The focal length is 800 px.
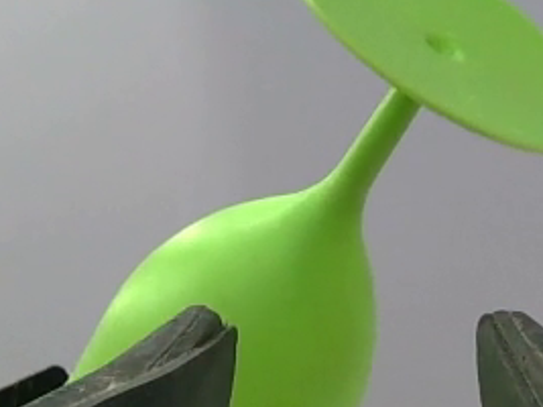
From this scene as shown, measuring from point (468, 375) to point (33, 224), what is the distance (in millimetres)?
411

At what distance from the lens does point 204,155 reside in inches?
28.85

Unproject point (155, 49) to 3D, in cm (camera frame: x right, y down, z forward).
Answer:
(-10.2, -13.8, 74.0)

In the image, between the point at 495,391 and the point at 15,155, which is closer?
the point at 495,391

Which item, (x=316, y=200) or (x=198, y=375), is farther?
(x=316, y=200)

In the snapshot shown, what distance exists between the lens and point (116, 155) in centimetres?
72.9

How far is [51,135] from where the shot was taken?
0.726m

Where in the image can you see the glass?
[271, 296]

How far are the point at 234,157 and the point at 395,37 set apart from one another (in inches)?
22.88

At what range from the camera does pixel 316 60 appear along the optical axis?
749 millimetres

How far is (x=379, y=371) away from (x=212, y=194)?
0.718 ft

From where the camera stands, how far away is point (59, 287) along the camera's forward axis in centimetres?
71.4

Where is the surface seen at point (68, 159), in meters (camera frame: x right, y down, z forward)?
(-0.176, -0.038, 0.725)

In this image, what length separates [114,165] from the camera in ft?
2.387

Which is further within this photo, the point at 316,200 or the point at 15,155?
the point at 15,155

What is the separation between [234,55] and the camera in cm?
74.3

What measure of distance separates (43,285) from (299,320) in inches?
21.80

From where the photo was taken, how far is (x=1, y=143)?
0.721 metres
